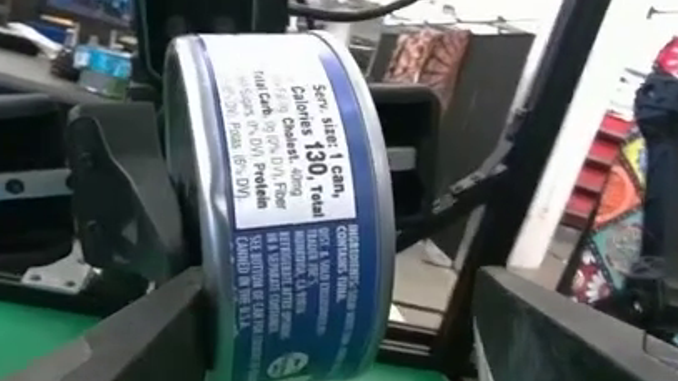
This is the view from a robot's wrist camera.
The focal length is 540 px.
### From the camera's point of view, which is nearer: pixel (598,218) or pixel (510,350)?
pixel (510,350)

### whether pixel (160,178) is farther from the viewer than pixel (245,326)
Yes.

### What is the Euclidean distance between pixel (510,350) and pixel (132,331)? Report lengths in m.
0.060

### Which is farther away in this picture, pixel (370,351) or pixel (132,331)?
pixel (370,351)

